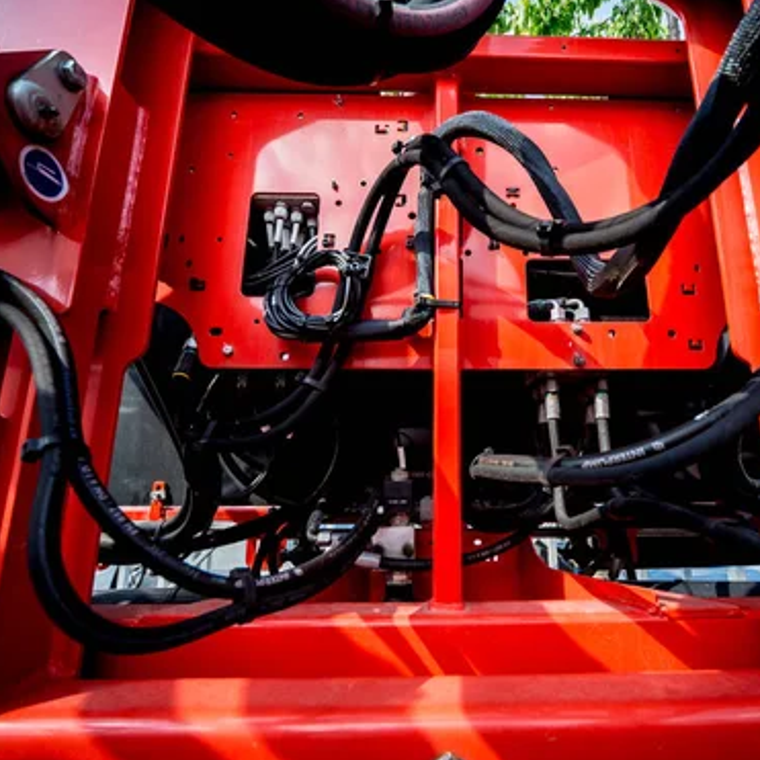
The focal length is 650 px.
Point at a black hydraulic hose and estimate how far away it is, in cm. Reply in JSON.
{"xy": [130, 535], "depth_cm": 78.0}
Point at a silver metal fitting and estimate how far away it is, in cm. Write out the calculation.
Location: (48, 95)
Opposite edges: (25, 132), (70, 56)
Size in pixels = √((70 - 25)² + (132 - 56)²) = 88 px
Real size ≈ 12.5 cm
Distance = focal length × real size / size in pixels = 650 × 12.5 / 88 = 92.3 cm
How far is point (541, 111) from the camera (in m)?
1.373
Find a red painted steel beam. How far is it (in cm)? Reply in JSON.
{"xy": [474, 638], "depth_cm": 91.6}
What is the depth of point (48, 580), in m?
0.734
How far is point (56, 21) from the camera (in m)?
1.036
